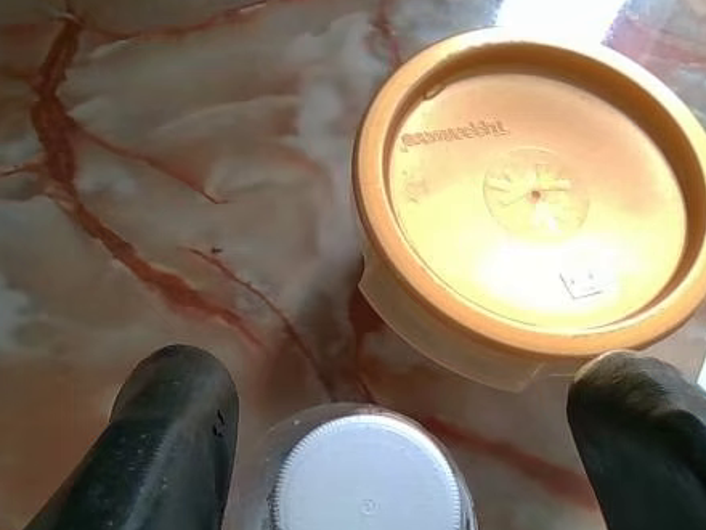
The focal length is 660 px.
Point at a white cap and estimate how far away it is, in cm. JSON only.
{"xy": [365, 501], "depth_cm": 9.3}
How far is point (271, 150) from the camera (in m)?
0.269
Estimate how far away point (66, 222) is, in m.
0.251
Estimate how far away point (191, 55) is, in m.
0.281
